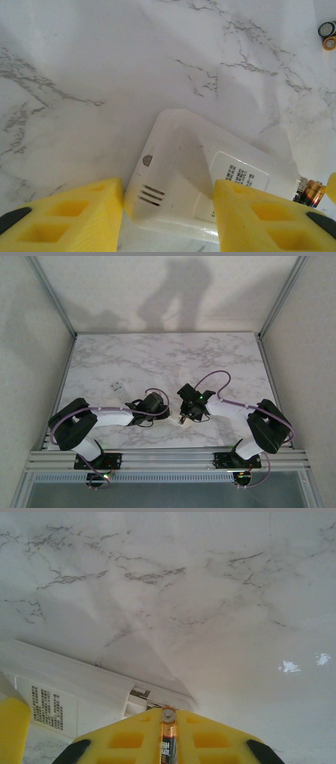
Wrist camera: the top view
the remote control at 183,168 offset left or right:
0.6 cm right.
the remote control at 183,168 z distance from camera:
8.8 cm.
